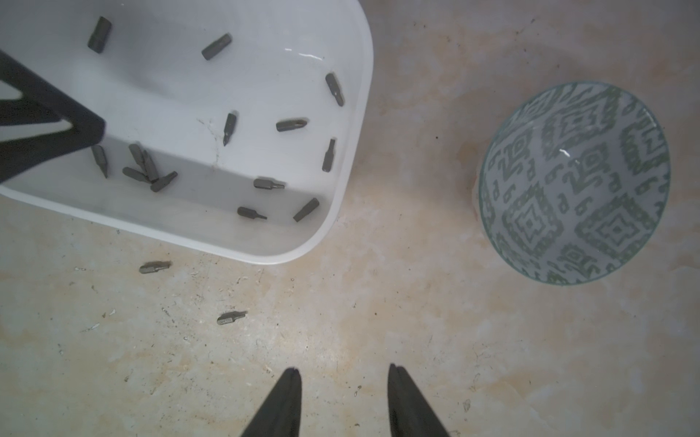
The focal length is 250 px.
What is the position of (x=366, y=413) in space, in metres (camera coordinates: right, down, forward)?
(0.020, 0.165, 0.234)

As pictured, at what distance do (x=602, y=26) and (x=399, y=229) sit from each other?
22.1 cm

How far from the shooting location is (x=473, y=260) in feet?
0.71

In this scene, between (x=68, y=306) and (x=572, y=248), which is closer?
(x=572, y=248)

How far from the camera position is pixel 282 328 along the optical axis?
0.23 meters

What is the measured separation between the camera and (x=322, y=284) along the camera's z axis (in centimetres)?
22.2

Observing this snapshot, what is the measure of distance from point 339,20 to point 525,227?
7.92 inches

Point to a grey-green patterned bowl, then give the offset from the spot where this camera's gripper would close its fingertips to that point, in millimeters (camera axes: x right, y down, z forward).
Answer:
(572, 181), offset (179, -85, 99)

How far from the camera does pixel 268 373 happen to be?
0.760 ft

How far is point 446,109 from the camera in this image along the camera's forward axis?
0.20m

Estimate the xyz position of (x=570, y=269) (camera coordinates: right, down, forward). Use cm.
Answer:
(15.7, 2.6, 17.1)

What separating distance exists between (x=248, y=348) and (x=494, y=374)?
0.23 meters

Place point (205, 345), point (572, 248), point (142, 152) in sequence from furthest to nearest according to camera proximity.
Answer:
point (205, 345) → point (142, 152) → point (572, 248)

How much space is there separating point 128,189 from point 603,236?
0.38 meters

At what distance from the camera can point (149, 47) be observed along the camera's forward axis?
20.0cm

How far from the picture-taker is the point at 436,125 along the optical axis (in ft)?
0.68

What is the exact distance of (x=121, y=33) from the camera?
19.9 cm

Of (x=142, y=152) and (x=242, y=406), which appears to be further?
(x=242, y=406)
